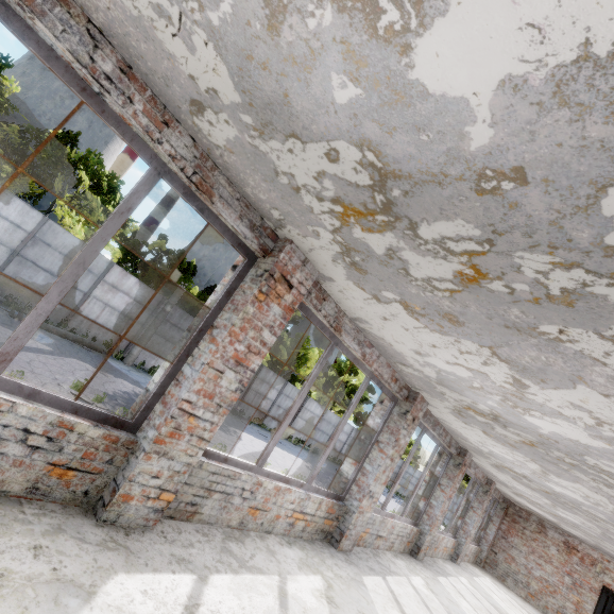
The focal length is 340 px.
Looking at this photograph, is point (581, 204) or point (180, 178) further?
point (180, 178)

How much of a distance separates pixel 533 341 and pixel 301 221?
7.10ft

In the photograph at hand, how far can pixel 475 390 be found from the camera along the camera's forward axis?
4609mm

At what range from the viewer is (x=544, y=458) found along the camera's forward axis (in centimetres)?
569

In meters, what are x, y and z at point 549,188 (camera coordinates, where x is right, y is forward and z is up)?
(1.07, 1.57, 0.52)

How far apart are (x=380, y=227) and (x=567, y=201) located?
3.79 ft

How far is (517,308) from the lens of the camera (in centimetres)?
248

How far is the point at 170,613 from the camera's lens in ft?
8.01

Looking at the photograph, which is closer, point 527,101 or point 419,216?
point 527,101

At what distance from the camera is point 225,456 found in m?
4.08

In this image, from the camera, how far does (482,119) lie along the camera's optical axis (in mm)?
1467

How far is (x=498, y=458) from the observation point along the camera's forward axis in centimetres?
803

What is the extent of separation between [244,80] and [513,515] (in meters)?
20.1

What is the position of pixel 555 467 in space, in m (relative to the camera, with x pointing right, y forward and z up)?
(4.22, 5.85, -2.76)

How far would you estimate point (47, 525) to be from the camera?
2.50 metres

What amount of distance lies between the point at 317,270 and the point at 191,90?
7.01 feet

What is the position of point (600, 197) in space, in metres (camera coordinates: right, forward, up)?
(1.22, 1.48, 0.45)

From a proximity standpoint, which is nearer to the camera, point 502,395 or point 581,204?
point 581,204

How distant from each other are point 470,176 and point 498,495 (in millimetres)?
17451

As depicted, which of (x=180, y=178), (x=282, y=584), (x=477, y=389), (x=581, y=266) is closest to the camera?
(x=581, y=266)

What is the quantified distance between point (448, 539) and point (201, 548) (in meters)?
11.0

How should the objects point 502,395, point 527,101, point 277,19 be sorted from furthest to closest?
1. point 502,395
2. point 277,19
3. point 527,101

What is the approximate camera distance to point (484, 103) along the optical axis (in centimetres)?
141
